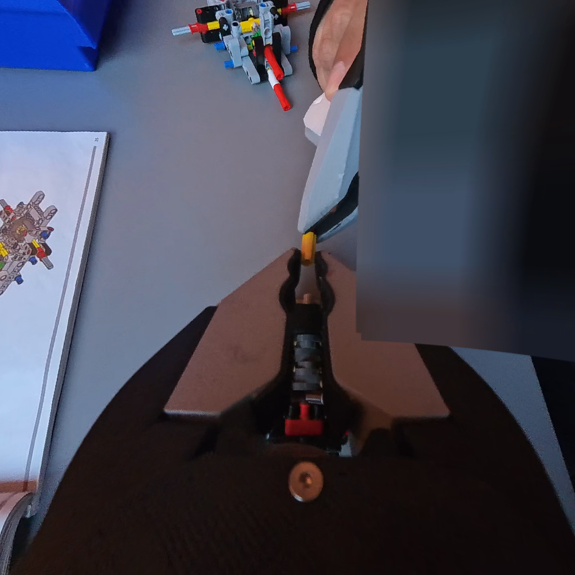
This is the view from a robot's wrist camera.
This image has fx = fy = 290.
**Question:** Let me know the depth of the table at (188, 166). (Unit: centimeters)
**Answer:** 24.6

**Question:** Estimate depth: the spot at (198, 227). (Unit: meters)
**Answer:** 0.232

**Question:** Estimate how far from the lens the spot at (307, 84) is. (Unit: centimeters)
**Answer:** 26.6

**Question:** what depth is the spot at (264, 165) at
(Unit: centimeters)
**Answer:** 24.5

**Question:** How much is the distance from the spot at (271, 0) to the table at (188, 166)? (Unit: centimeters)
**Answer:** 17.7

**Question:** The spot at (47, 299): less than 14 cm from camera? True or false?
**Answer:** False

